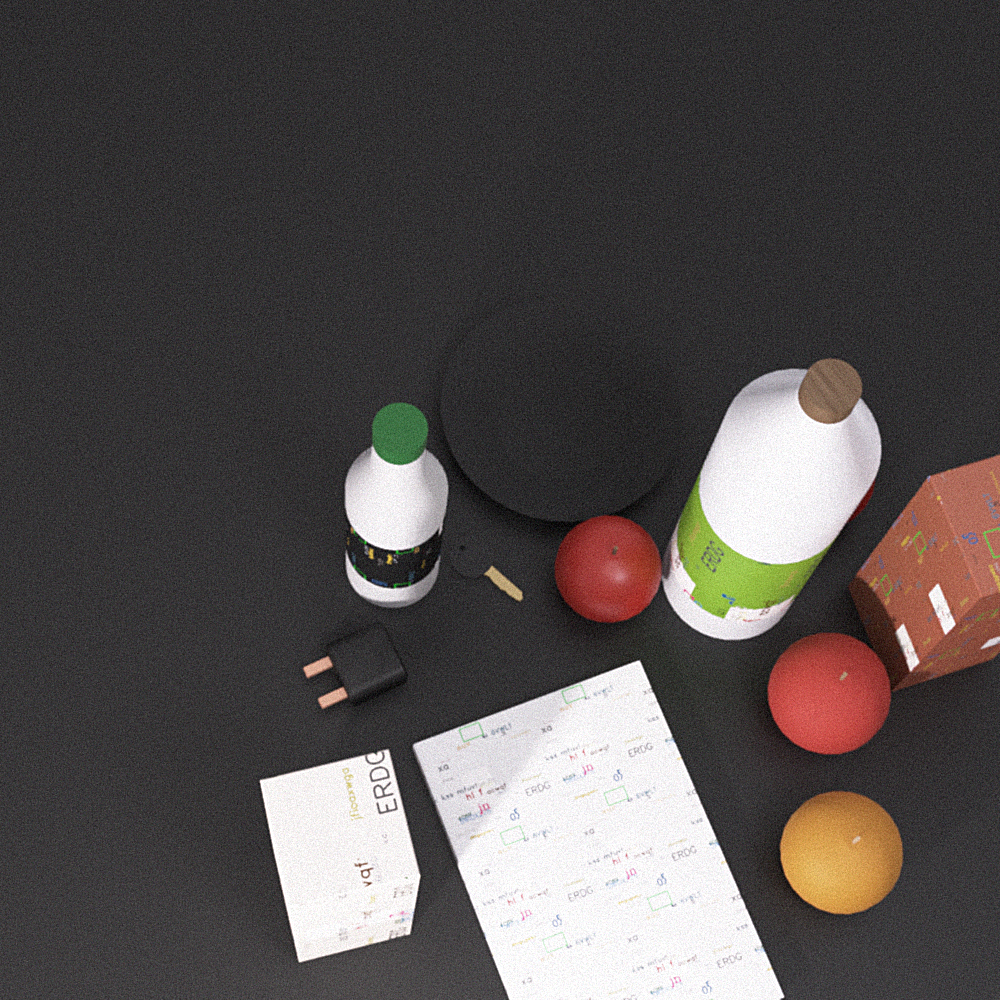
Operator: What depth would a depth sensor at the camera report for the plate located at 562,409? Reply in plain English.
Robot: About 1.37 meters.
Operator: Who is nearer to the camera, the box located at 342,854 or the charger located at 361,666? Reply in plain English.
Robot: It's the box.
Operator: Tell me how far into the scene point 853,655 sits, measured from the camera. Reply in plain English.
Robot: I'd say 1.25 meters.
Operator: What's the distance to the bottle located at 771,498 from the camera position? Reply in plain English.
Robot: The camera is 1.10 meters from the bottle located at 771,498.
